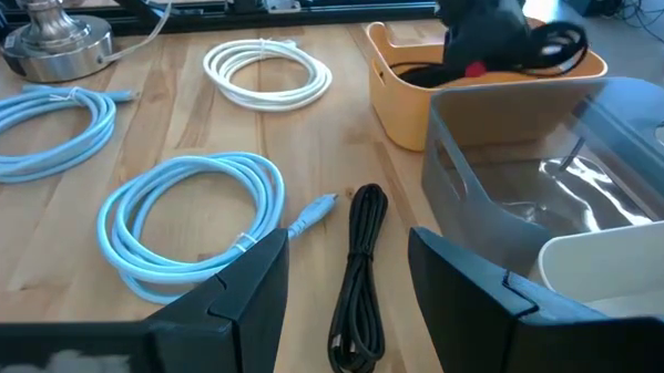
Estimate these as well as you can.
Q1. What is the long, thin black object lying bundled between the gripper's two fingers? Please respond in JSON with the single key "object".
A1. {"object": "cable"}

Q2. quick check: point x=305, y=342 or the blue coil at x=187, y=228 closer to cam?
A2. Point x=305, y=342

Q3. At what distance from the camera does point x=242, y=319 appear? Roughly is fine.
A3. 6 cm

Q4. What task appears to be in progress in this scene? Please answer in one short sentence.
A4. The gripper appears to be picking up cables, possibly to sort them into bins.

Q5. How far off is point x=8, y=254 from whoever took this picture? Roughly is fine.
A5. 26 cm

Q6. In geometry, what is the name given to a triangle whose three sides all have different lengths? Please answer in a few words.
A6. A scalene triangle

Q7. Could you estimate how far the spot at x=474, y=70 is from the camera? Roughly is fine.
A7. 30 cm

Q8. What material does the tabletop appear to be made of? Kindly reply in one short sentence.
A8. The tabletop appears to be made of wood.

